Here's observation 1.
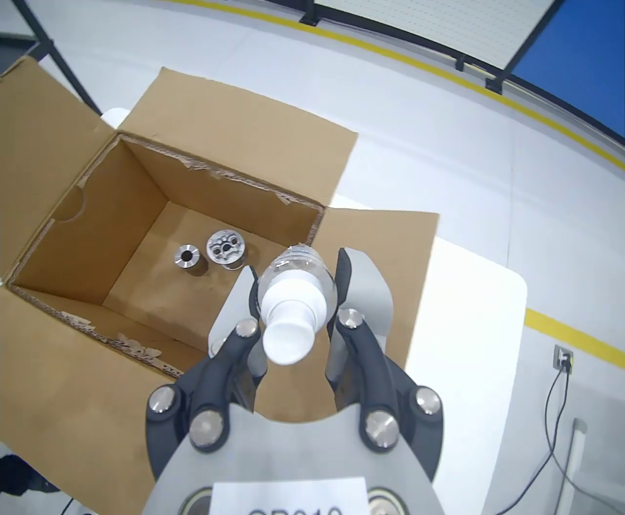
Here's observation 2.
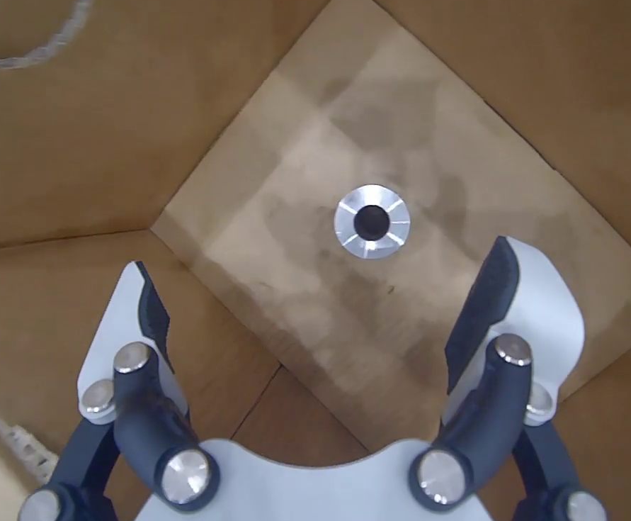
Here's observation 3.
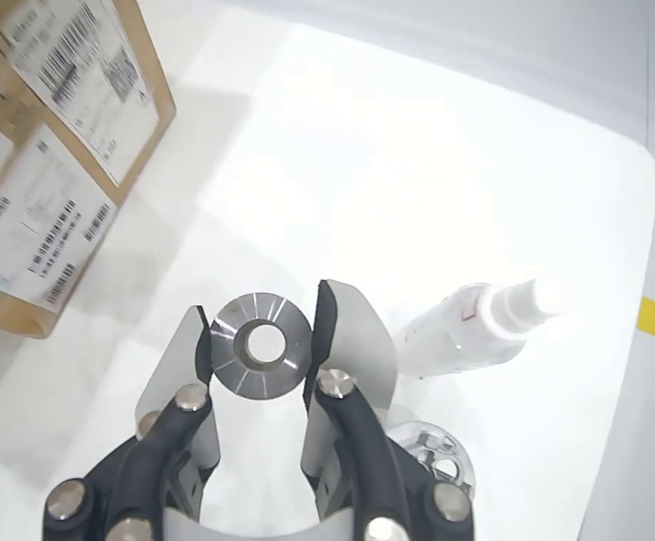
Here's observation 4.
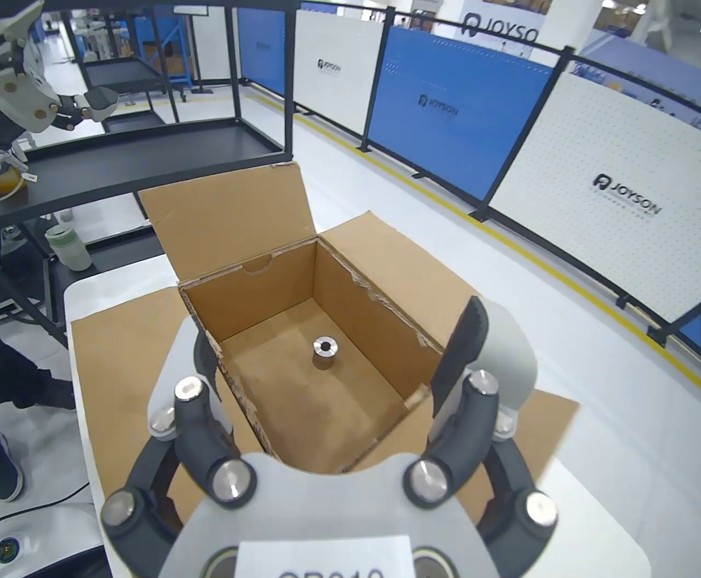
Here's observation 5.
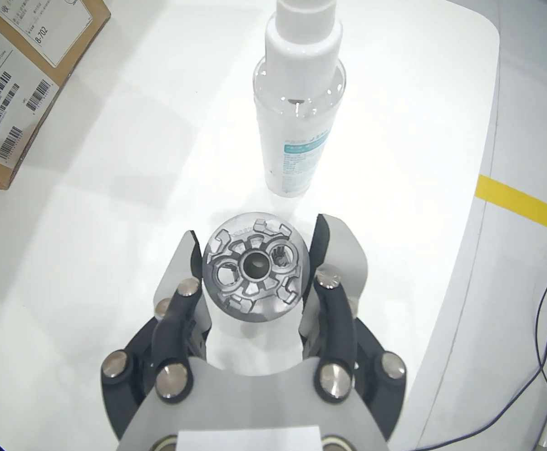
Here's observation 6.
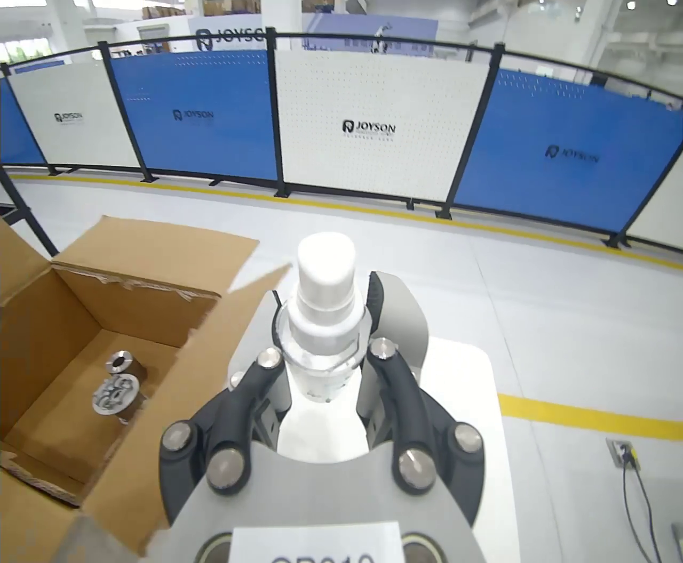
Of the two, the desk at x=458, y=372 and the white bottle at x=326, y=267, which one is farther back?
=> the desk
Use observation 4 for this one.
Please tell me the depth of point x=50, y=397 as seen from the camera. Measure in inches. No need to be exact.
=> 30 inches
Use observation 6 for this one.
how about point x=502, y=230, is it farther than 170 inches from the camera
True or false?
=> false
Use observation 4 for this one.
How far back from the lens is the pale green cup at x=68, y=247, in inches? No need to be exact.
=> 28 inches
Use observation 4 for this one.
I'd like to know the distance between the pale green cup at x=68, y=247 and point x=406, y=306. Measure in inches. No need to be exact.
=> 37 inches
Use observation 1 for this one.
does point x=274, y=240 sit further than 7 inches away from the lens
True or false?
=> true
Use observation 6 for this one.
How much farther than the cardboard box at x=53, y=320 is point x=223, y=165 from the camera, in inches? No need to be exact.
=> 79 inches
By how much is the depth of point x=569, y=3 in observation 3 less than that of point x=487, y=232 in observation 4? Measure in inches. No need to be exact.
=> 23 inches
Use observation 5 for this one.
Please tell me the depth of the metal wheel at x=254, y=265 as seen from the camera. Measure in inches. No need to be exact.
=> 4 inches
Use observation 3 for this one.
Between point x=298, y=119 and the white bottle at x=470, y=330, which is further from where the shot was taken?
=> point x=298, y=119
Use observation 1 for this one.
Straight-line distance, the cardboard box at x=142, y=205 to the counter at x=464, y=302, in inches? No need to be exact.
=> 23 inches
